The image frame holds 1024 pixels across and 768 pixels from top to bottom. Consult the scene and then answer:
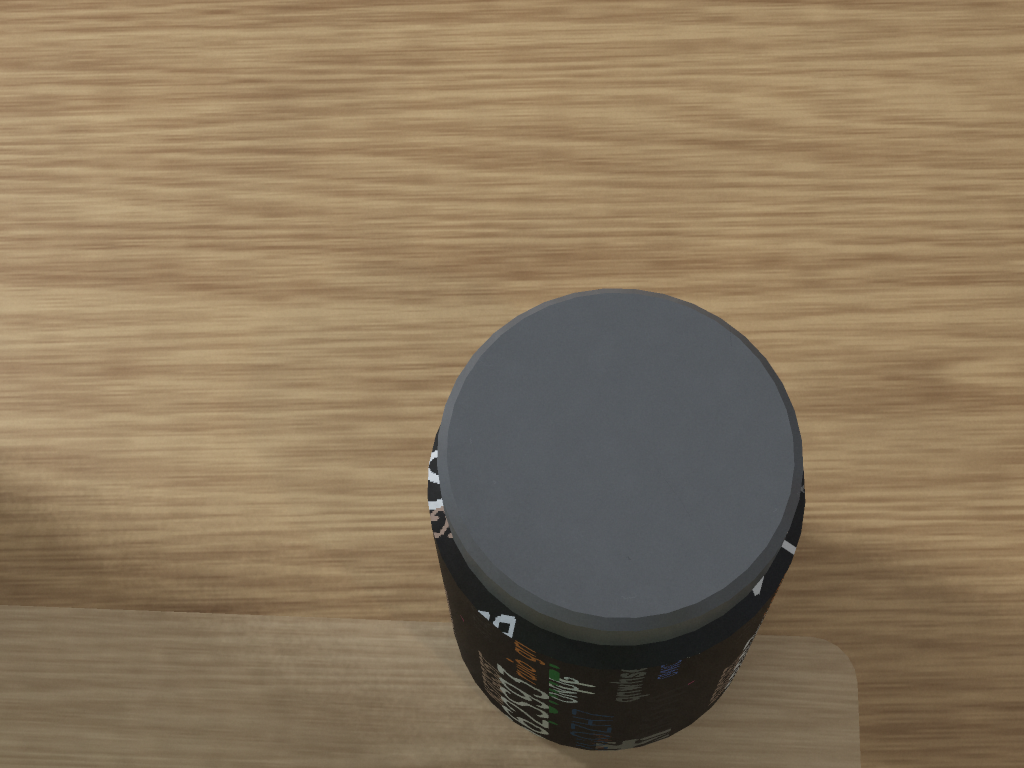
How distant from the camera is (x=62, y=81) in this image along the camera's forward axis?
47.5cm

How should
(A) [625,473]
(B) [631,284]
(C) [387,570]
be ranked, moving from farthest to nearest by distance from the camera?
1. (B) [631,284]
2. (C) [387,570]
3. (A) [625,473]

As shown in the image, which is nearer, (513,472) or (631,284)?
(513,472)

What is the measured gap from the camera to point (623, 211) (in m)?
0.455

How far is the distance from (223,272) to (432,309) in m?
0.060

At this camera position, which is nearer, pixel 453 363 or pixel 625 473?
pixel 625 473

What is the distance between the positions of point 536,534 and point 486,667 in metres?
0.070

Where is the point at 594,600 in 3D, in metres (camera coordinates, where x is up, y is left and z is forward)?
(-0.040, -0.015, 0.294)

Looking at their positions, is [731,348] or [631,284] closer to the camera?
[731,348]

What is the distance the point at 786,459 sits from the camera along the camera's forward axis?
304mm

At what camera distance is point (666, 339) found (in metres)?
0.315

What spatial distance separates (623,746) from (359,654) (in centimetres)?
7.1

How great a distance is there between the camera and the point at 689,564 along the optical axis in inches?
11.67

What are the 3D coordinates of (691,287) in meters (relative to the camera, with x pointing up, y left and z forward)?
(0.027, -0.050, 0.445)

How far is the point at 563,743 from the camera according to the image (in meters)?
0.388

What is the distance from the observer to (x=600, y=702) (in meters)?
0.338

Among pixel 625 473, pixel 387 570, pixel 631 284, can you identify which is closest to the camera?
pixel 625 473

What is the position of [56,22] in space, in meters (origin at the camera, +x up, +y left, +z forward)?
(0.109, 0.138, 0.484)

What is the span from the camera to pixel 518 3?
483 mm

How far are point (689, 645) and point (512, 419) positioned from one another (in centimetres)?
5.6

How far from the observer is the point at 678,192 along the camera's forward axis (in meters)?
0.457

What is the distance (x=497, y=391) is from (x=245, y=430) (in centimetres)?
13.9

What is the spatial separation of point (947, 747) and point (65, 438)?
242 mm
